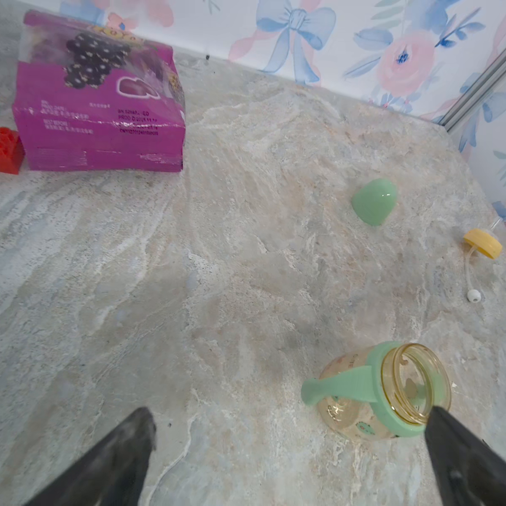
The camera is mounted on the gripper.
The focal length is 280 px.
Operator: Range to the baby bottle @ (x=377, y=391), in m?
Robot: 0.199 metres
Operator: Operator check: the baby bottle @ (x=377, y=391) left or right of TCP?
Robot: right
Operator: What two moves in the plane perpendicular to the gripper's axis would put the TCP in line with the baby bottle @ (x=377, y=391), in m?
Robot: 0.060 metres right, then 0.080 metres down
